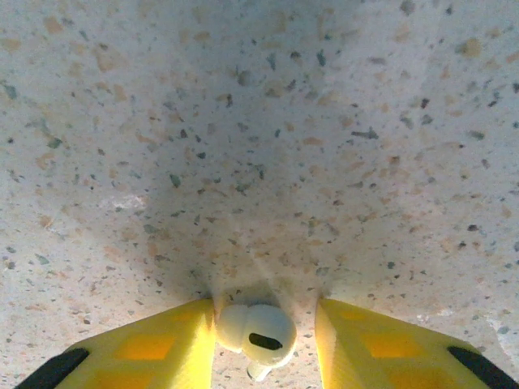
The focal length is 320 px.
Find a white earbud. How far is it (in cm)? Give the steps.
Position in the image: (253, 331)
Edges: (231, 305), (285, 363)
Apparent span = √((285 − 231)² + (363 − 305)²) = 79 px
Real span ≈ 2.1 cm
Depth = focal length × real span / apparent span = 320 × 2.1 / 79 = 8.5 cm
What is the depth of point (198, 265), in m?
0.084
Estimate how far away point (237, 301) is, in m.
0.091
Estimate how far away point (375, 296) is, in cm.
8.9
